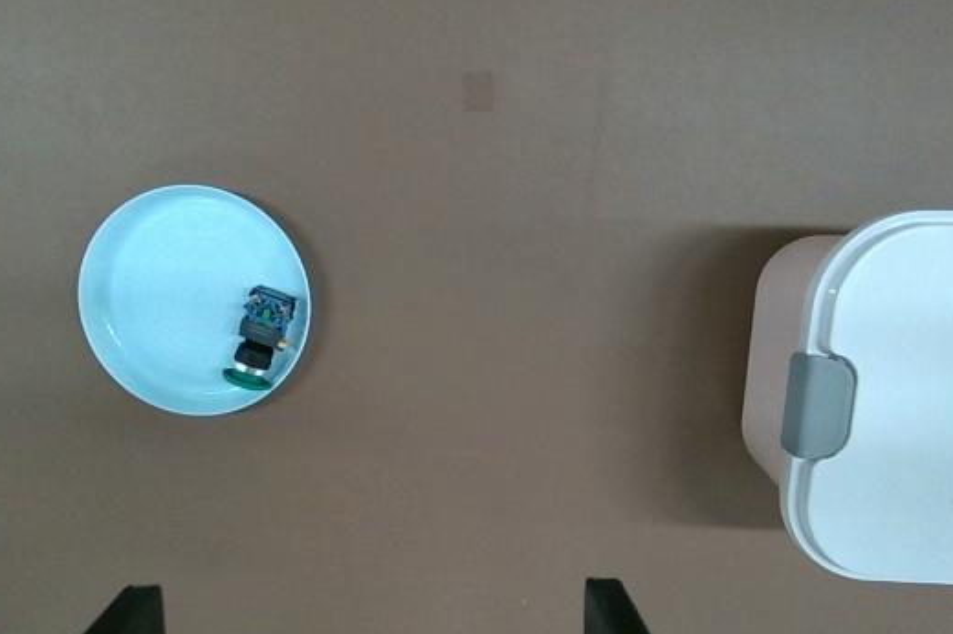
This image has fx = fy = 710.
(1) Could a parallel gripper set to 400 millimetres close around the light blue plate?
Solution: yes
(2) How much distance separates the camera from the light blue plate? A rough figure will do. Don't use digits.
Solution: five hundred seventy millimetres
